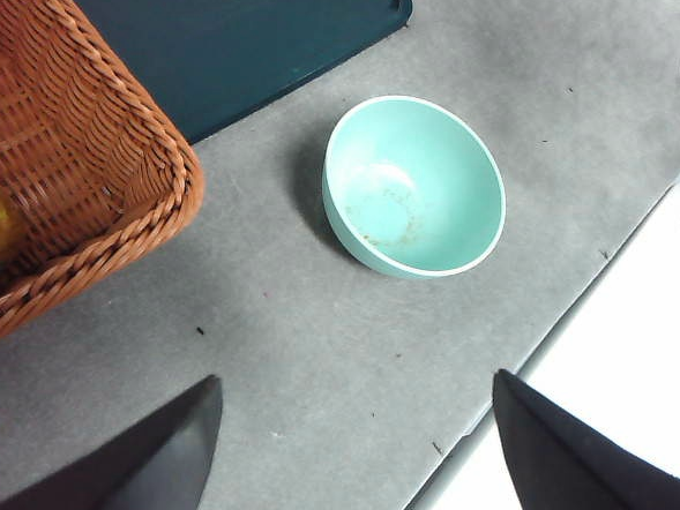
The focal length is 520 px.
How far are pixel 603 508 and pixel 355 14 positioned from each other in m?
0.407

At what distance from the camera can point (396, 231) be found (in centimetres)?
36.4

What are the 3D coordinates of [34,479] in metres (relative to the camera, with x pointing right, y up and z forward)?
(-0.144, -0.106, 0.252)

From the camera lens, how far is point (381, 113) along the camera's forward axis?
333 millimetres

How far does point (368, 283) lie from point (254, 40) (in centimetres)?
18.8

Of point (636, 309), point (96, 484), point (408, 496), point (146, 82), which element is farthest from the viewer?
point (636, 309)

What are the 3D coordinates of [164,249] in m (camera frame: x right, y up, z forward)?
(-0.101, 0.003, 0.307)

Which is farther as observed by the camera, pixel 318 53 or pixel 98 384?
pixel 318 53

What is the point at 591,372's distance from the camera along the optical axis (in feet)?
1.227

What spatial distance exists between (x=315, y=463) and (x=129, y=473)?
0.748 feet

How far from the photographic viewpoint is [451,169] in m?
0.359

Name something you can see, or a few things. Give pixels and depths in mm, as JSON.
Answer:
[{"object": "flat dark teal tray", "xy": [248, 43], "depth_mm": 370}]

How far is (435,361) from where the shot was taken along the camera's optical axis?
339 millimetres

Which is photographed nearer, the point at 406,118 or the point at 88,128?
the point at 88,128

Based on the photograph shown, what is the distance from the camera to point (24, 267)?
272 mm

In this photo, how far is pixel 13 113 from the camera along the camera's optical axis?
29.4cm

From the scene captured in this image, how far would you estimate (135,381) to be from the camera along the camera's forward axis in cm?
28.0

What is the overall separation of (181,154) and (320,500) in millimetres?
198
